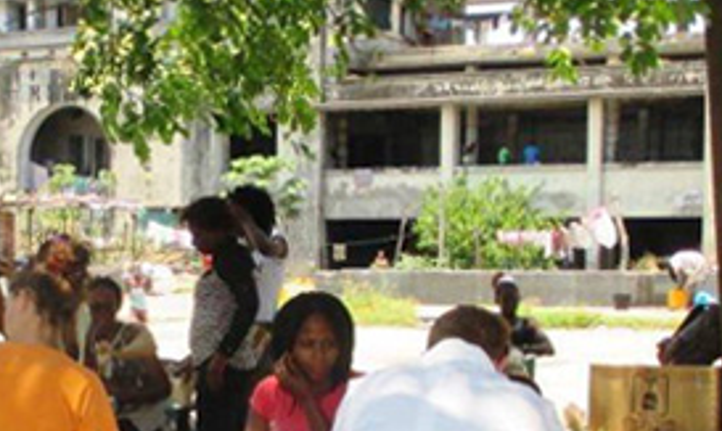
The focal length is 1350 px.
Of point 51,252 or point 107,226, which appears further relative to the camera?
point 107,226

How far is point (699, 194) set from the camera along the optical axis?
112 ft

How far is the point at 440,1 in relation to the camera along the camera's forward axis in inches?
351

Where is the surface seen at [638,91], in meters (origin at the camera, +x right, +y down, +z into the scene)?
(6.66, -2.99, 34.29)

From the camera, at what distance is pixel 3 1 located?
43.9m

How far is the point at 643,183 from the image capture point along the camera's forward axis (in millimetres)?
34802

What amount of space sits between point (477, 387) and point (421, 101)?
33089 millimetres

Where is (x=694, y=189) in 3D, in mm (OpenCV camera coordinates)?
(7988, -605, 34241)

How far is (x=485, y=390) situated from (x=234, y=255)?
3365 millimetres

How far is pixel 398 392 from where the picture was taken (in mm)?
3274

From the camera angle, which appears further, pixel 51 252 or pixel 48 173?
pixel 48 173

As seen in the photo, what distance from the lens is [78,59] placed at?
8706 mm

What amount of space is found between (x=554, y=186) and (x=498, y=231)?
177 inches

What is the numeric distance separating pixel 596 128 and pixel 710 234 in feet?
12.4

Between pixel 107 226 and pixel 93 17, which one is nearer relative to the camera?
pixel 93 17

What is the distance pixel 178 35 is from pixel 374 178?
28.7 metres

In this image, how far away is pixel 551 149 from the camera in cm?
3870

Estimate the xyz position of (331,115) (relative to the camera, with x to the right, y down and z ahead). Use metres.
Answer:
(-0.85, -2.80, 38.24)

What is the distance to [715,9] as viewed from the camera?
8.96 meters

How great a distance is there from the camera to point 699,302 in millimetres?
10241

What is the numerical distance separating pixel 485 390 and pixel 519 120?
35.9 meters
